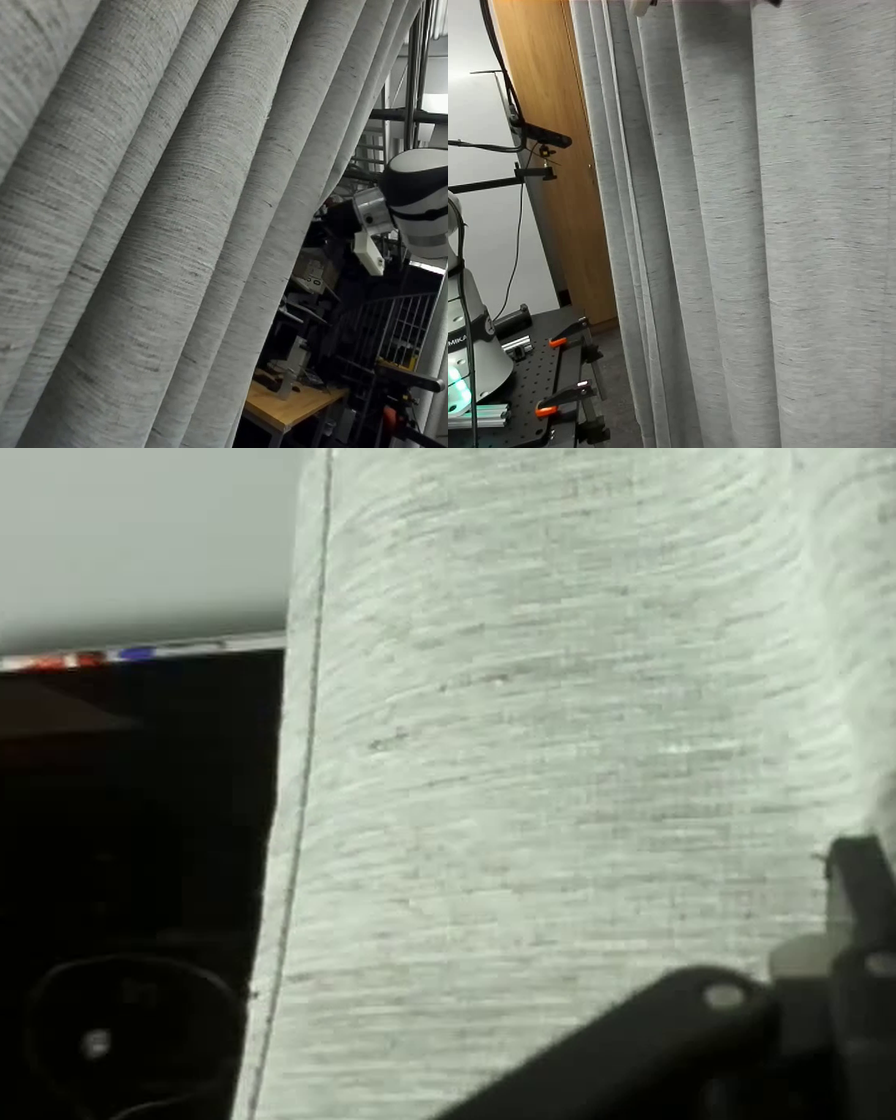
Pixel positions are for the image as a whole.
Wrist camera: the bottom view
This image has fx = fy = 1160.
- Let me know the depth of the spot at (x=235, y=641). (Unit: m) No need to be exact.
- 1.7 m
- Distance of the spot at (x=115, y=742) from the lens? (Unit: m) No need to be exact.
- 1.7 m
- Check whether the distance from the camera to the spot at (x=190, y=904) is below 3 m. True or false?
- true
- Where along the depth axis is the spot at (x=10, y=790), counting from the camera? (Unit: m) No need to be exact.
- 1.7 m
